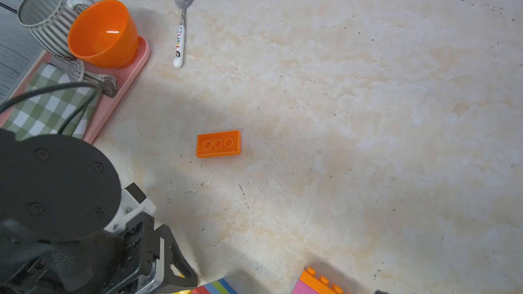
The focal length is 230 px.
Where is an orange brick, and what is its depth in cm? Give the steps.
Location: (221, 143)
Edges: (196, 146), (240, 142)
Size in the image = sqrt((240 - 196)^2 + (146 - 142)^2) = 44 px
Real size: about 6.6 cm
Distance from the camera = focal length * real size / size in the image = 230 * 6.6 / 44 = 34.5 cm
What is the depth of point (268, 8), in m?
0.39
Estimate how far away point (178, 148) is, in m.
0.35
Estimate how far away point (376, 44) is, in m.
0.33
